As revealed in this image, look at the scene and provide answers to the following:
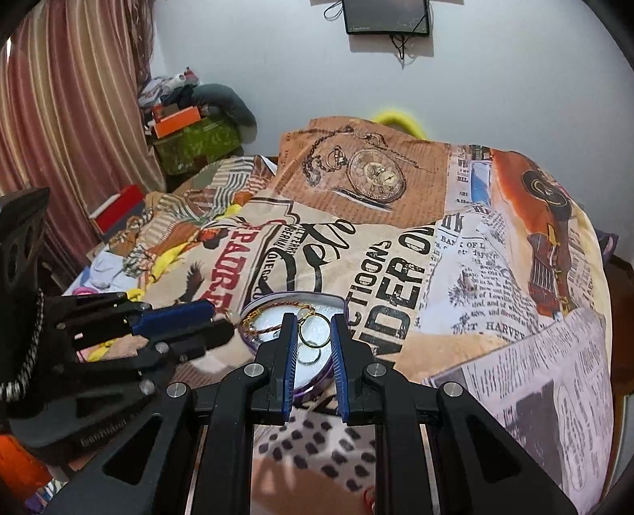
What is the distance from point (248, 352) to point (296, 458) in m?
0.123

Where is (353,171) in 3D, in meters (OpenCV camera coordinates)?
(0.075, -0.176, 0.489)

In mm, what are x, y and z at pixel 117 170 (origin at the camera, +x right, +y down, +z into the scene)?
(-1333, -589, 1207)

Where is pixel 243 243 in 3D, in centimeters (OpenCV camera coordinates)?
(-9.5, -1.9, 31.4)

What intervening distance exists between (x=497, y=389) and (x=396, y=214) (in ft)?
1.189

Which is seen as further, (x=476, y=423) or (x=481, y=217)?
(x=481, y=217)

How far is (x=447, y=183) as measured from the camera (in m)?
0.510

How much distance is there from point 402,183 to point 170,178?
63.96 inches

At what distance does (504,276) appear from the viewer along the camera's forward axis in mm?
226

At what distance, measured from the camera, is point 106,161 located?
1104mm

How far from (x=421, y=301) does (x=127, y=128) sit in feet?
6.114

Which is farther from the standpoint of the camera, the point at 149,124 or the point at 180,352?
the point at 149,124

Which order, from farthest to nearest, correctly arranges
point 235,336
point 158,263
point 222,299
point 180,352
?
1. point 158,263
2. point 222,299
3. point 235,336
4. point 180,352

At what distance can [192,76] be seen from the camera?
1.139m

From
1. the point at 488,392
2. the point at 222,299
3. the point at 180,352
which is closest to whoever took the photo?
the point at 180,352

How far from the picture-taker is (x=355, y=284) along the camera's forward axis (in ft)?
0.853

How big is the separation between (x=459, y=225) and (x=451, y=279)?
10.9 cm

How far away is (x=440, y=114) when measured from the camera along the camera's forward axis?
997mm

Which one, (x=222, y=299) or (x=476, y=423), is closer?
(x=476, y=423)

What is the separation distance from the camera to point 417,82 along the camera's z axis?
936mm

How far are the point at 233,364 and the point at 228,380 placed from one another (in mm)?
169

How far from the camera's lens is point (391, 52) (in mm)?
872

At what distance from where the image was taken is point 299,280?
0.883 ft
